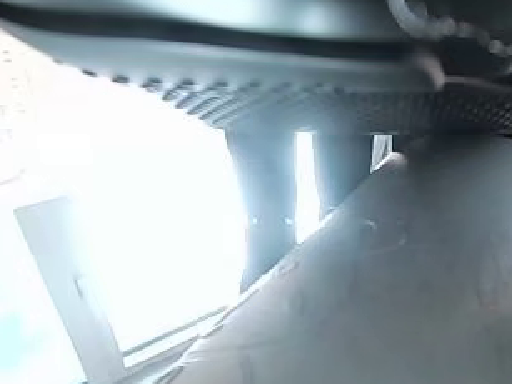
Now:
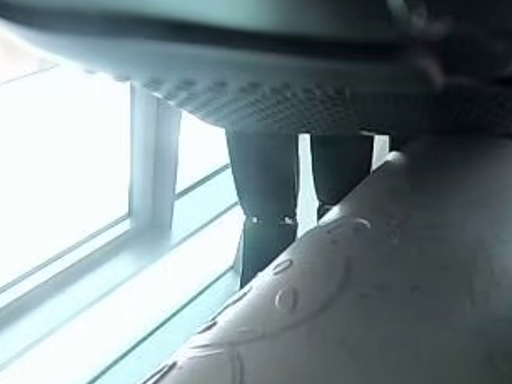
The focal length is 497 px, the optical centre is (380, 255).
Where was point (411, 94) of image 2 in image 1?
on the gripper
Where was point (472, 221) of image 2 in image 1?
moved
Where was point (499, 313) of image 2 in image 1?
moved
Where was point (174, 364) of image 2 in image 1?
on the gripper
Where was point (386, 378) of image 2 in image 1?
moved
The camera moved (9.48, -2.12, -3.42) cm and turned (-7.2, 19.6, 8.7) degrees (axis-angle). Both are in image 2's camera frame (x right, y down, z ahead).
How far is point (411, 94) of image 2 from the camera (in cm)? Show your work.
In image 1: it moves with the camera, so can't triangulate
Depth by eye ≈ 6.8 cm
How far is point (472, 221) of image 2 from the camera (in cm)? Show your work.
In image 1: it moved, so can't triangulate
Depth by eye ≈ 8.0 cm
